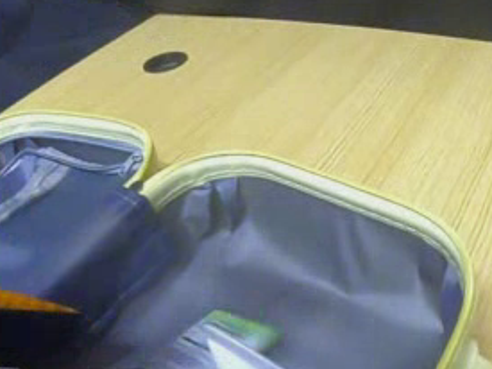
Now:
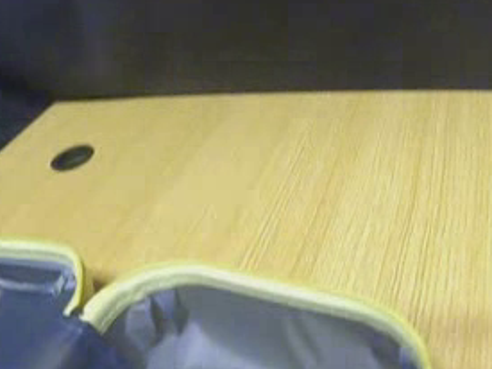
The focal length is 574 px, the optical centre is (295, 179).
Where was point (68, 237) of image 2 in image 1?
[145, 123]
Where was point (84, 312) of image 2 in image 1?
[143, 187]
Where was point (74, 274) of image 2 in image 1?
[143, 156]
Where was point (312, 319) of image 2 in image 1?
[366, 227]
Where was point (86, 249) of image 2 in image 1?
[161, 137]
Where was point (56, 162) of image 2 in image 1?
[148, 64]
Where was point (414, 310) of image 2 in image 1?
[469, 243]
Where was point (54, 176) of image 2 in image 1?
[144, 76]
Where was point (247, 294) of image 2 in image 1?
[308, 192]
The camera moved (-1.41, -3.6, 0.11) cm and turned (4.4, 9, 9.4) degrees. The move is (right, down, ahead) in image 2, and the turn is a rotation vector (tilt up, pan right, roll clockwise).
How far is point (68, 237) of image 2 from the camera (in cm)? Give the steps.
Same point in image 1: (145, 123)
Lens distortion: too large to triangulate
Estimated depth ≈ 49.0 cm
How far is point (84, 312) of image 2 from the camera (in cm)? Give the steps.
Same point in image 1: (143, 187)
Lens distortion: too large to triangulate
Estimated depth ≈ 30.9 cm
